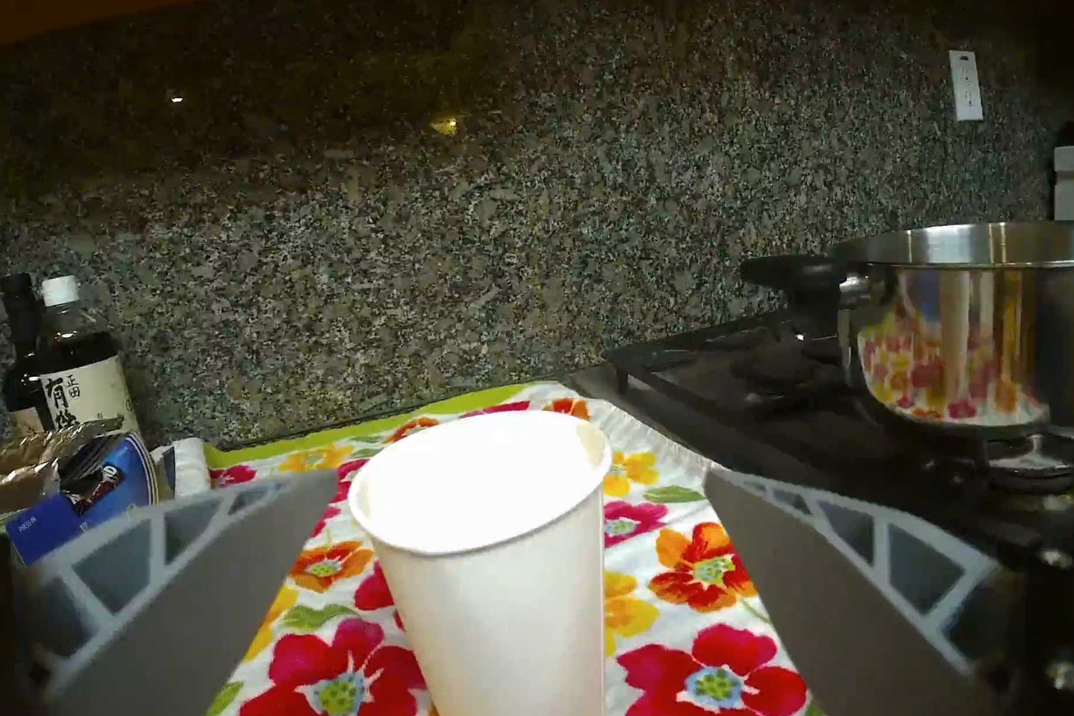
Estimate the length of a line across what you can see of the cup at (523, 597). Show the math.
True span: about 6.4 cm
Endpoints: (392, 593), (602, 600)
Apparent span = sqrt((602 - 392)^2 + (600 - 593)^2) = 210 px
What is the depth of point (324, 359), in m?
0.595
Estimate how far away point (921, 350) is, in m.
0.258
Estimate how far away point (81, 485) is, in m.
0.278
